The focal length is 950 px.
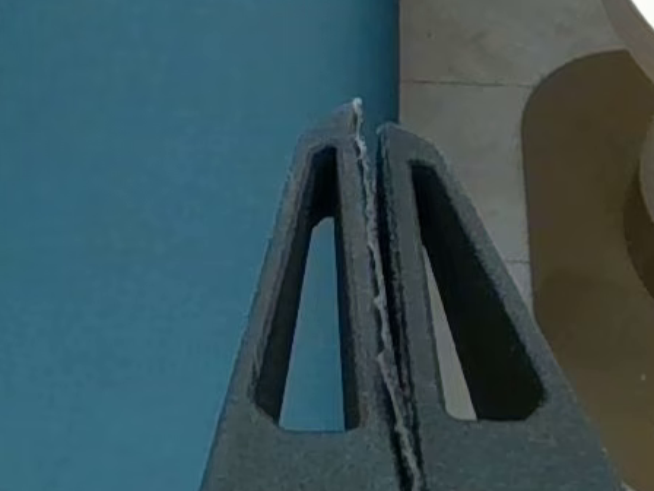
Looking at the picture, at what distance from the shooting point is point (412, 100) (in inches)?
58.18

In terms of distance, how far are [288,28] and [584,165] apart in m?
0.666

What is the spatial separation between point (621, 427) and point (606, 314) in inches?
5.99

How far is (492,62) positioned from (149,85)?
865 mm

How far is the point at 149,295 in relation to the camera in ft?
2.156

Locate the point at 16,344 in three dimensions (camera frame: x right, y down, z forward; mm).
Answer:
(-210, 65, 636)

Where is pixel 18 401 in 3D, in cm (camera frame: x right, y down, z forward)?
(-20.0, 9.9, 61.1)

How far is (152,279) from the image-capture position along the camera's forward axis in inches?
26.20

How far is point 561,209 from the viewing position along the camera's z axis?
4.315 feet

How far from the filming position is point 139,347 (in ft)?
2.078

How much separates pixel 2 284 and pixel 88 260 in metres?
0.062

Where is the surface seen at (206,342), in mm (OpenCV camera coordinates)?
(-82, 63, 635)

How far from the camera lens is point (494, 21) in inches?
62.47

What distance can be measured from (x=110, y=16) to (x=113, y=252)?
267 mm

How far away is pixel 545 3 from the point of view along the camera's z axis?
161.4cm

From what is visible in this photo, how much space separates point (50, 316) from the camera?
0.648 meters

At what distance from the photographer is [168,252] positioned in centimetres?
67.9

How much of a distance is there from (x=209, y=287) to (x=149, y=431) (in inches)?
4.41
